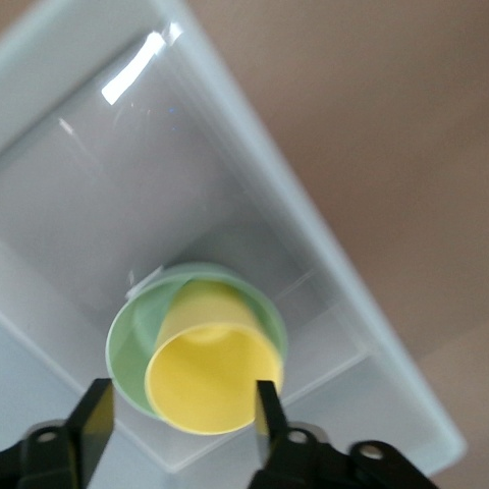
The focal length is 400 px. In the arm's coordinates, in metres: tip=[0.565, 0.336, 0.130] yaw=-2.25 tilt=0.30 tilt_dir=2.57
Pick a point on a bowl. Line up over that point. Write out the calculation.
Bowl: at (134, 326)
Going straight down, the gripper lands at: (186, 321)
Offset right in the picture ≈ -0.043 m
Offset up in the picture ≈ -0.052 m
Picture right, in the arm's axes = (cos(yaw), sin(yaw)) = (cos(-2.25), sin(-2.25)) = (-0.628, -0.778)
Picture up, in the arm's axes = (-sin(yaw), cos(yaw)) = (0.778, -0.628)
Move = offset right · picture right + offset up · picture up = -0.043 · (-0.628, -0.778) + (-0.052) · (0.778, -0.628) = (-0.013, 0.066) m
New position = tip + move = (0.565, 0.336) + (-0.013, 0.066) = (0.552, 0.402) m
Length of the move = √((-0.013)² + 0.066²) = 0.067 m
Lined up already (within 0.02 m)? 0.067 ≥ 0.02, so no
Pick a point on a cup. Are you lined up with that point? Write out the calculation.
Cup: at (211, 367)
Going straight down, the gripper lands at: (186, 321)
Offset right in the picture ≈ 0.014 m
Offset up in the picture ≈ -0.062 m
Picture right, in the arm's axes = (cos(yaw), sin(yaw)) = (cos(-2.25), sin(-2.25)) = (-0.628, -0.778)
Picture up, in the arm's axes = (-sin(yaw), cos(yaw)) = (0.778, -0.628)
Move = offset right · picture right + offset up · picture up = 0.014 · (-0.628, -0.778) + (-0.062) · (0.778, -0.628) = (-0.057, 0.028) m
New position = tip + move = (0.565, 0.336) + (-0.057, 0.028) = (0.508, 0.364) m
Length of the move = √((-0.057)² + 0.028²) = 0.064 m
Lined up (within 0.02 m)? 0.064 ≥ 0.02, so no
